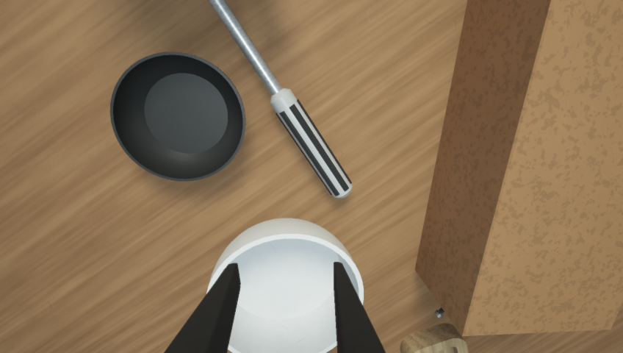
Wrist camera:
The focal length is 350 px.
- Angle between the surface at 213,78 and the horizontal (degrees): 47°
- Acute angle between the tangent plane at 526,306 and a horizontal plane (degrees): 0°
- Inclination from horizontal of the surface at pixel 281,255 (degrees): 0°
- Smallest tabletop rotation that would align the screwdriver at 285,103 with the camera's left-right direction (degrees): 57°
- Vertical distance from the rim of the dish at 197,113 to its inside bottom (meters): 0.018 metres
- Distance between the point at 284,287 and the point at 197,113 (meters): 0.131 metres
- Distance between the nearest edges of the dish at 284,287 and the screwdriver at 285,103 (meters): 0.021 metres
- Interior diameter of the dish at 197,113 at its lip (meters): 0.066 metres
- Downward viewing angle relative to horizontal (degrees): 69°
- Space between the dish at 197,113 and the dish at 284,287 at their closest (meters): 0.040 metres
